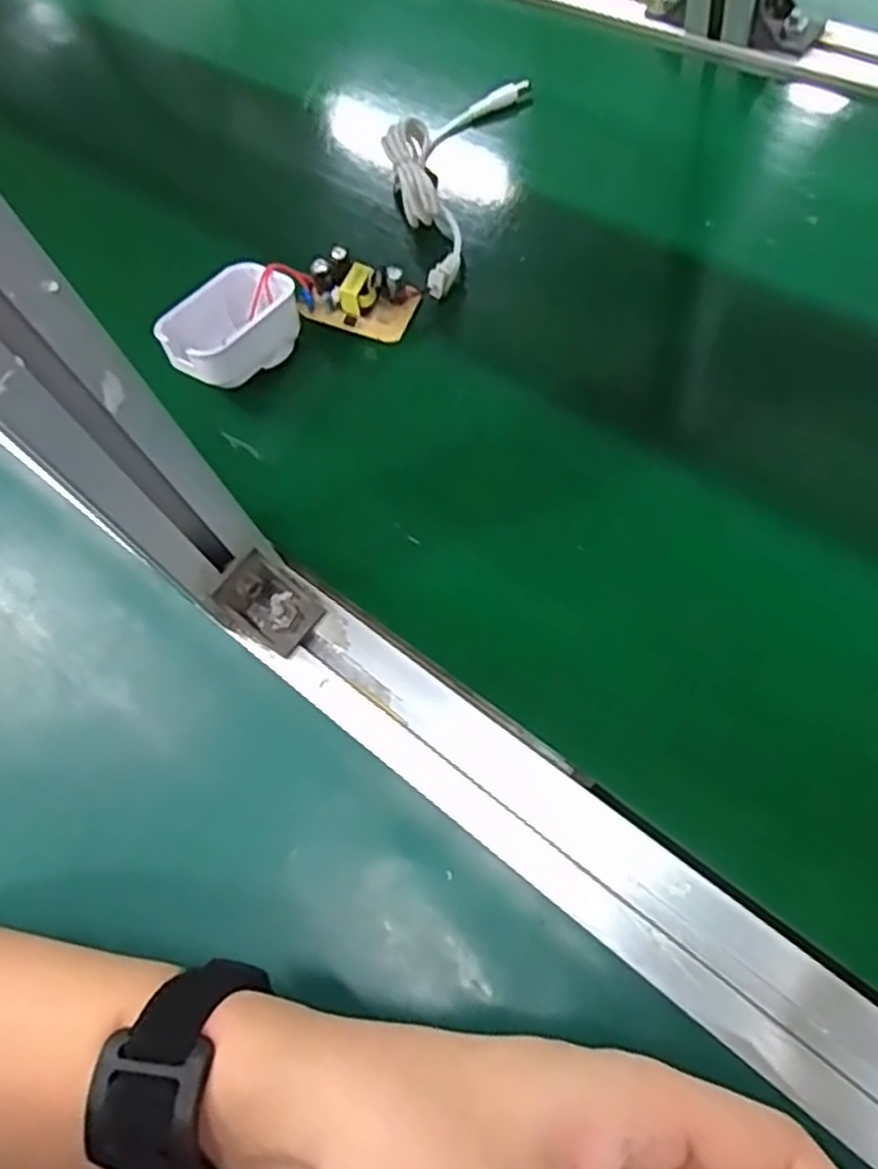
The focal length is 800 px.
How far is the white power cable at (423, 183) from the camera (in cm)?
45.7
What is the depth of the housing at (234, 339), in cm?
41.4
